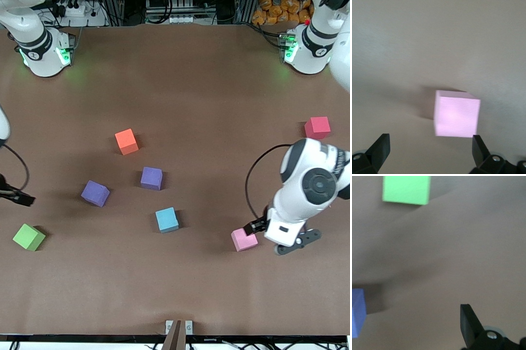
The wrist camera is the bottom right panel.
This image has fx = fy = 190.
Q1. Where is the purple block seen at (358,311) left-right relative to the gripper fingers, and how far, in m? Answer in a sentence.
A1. The arm's lateral step to align the jaws with the purple block seen at (358,311) is 0.088 m left.

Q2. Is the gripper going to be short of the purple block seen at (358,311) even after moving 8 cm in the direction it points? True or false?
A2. true

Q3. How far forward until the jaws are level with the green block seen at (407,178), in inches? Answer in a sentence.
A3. The forward distance from the fingertips along the gripper's pointing direction to the green block seen at (407,178) is 3.8 in.

